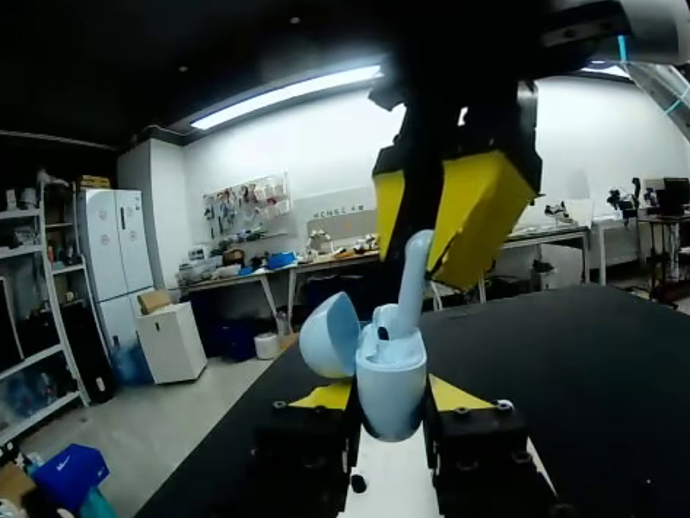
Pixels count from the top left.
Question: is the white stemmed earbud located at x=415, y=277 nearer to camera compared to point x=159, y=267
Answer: Yes

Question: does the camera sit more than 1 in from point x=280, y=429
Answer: Yes

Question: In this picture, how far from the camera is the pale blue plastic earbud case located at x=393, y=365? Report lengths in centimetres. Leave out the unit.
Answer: 9

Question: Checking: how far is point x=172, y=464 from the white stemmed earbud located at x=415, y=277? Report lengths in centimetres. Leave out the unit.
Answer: 181

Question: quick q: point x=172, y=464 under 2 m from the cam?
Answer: Yes

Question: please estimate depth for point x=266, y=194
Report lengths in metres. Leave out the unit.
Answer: 3.28

